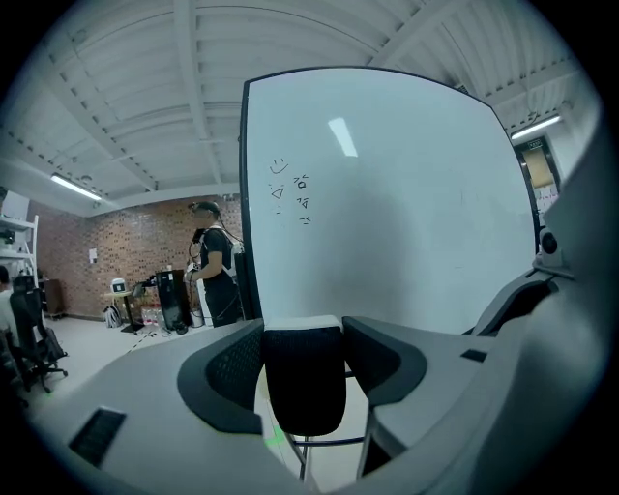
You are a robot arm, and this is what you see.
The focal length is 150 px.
<question>What depth would a depth sensor at the camera report for the whiteboard at pixel (x=406, y=214)?</question>
<answer>About 0.274 m</answer>
<question>From the camera, how far is pixel (x=248, y=228)?</question>
<answer>About 0.294 m</answer>
<question>Which is the more distant of pixel (x=335, y=153) and pixel (x=174, y=265)?</question>
<answer>Pixel (x=174, y=265)</answer>
